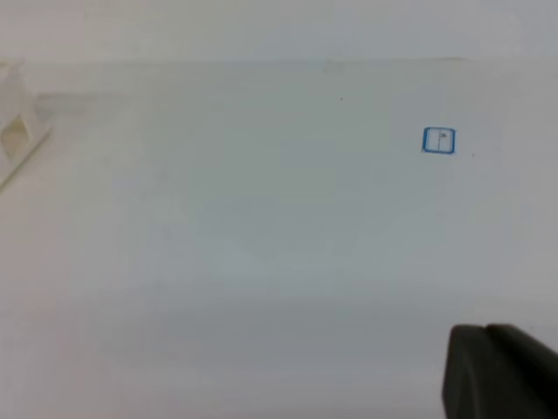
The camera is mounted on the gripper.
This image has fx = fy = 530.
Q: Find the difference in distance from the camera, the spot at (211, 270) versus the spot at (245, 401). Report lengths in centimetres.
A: 6.9 cm
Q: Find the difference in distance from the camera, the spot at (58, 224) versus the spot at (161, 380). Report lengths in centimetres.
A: 9.1 cm
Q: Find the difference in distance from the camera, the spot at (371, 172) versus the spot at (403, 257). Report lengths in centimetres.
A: 7.0 cm
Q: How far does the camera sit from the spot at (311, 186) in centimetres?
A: 42.1 cm
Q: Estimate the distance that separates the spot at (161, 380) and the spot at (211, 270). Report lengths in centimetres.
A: 8.5 cm
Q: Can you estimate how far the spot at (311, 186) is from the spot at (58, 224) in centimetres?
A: 19.2 cm
